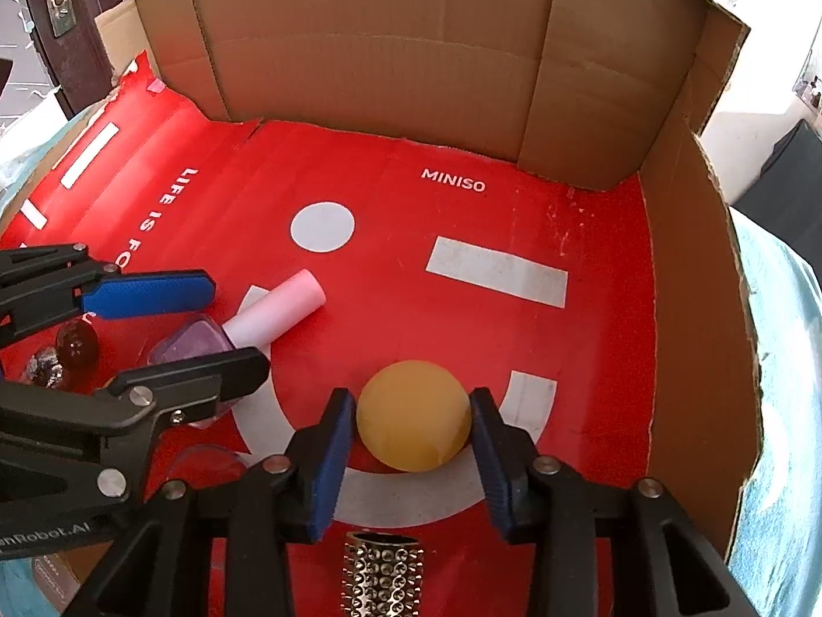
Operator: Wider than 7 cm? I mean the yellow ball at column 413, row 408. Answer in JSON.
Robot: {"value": false}
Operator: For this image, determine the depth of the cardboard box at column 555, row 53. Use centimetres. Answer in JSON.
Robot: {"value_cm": 12.2}
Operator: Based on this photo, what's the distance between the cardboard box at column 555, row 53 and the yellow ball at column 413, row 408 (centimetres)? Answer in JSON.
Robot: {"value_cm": 16.1}
